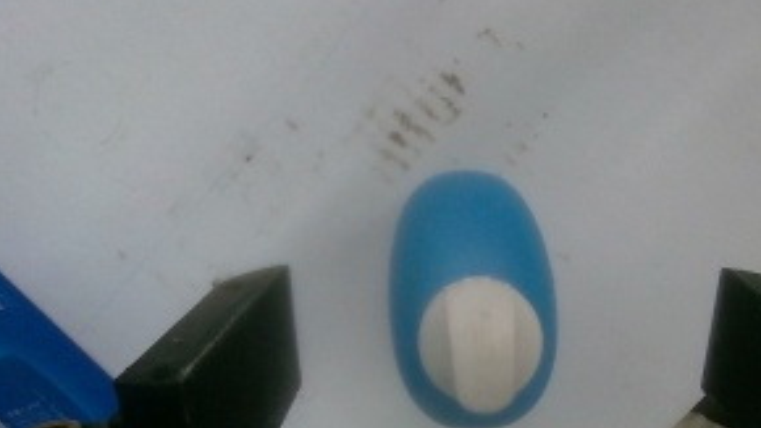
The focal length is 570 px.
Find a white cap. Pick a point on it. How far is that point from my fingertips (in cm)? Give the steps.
Where the fingertips would meet: at (495, 319), depth ≈ 11.4 cm
White cap: at (478, 326), depth ≈ 14.0 cm
Ahead = object depth − fingertip depth = 14.0 − 11.4 = 2.6 cm
Right of the fingertips ≈ -0.2 cm
Down from the fingertips ≈ 0.4 cm
Straight-line distance = √(ahead² + right² + down²) = √(2.6² + (-0.2)² + 0.4²) = 2.6 cm
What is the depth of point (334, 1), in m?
0.321
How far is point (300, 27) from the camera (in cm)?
32.2
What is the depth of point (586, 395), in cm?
34.2
